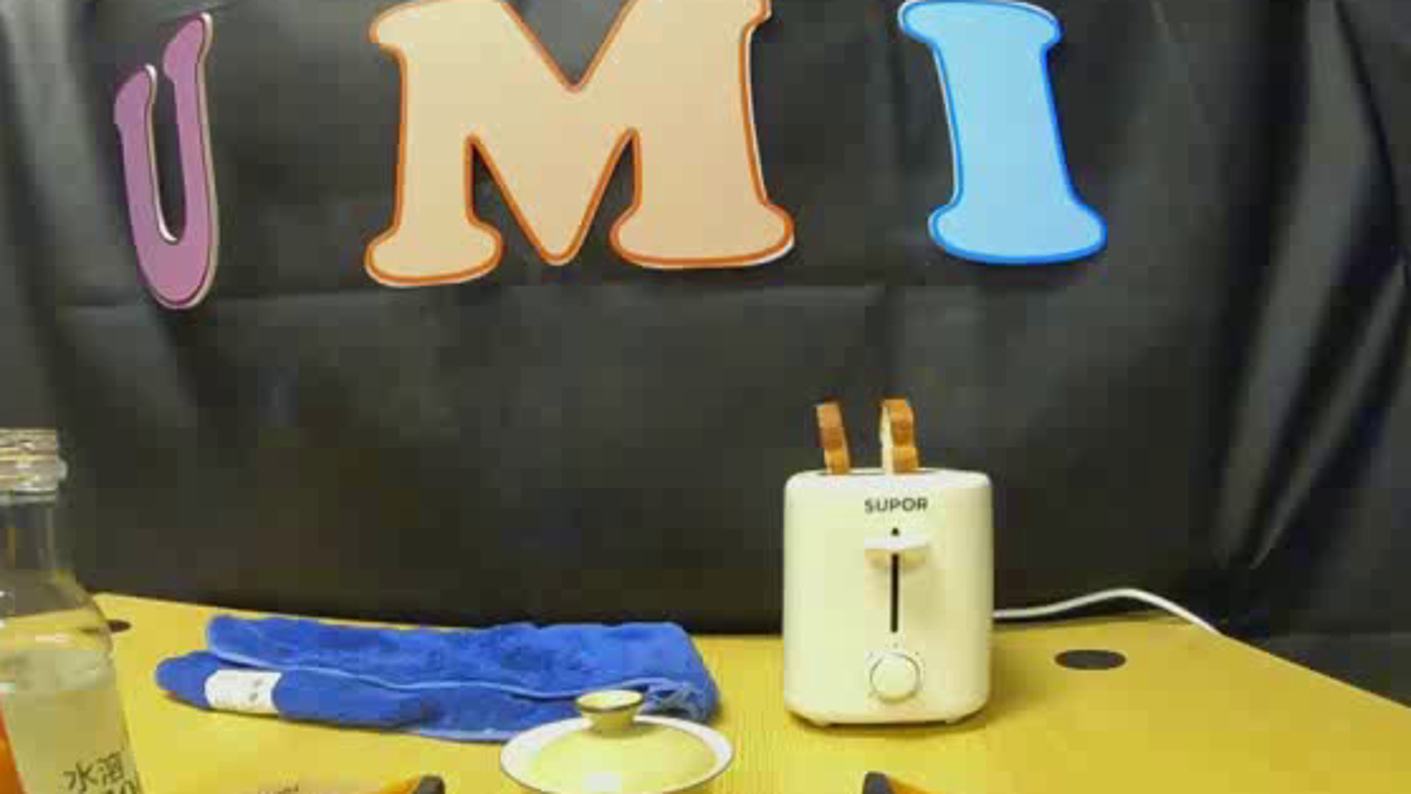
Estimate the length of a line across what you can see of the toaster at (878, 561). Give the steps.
Real span: about 12.4 cm
Opposite edges: (785, 561), (992, 561)
Span in the image = 992 - 785 = 207 px
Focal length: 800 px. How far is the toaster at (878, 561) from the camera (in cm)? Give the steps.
Distance = focal length * real span / span in the image = 800 * 12.4 / 207 = 47.9 cm
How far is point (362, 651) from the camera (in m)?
0.55
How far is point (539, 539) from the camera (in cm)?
72.5
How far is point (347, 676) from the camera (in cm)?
49.5
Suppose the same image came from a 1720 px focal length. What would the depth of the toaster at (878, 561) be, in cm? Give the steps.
Distance = focal length * real span / span in the image = 1720 * 12.4 / 207 = 103.0 cm
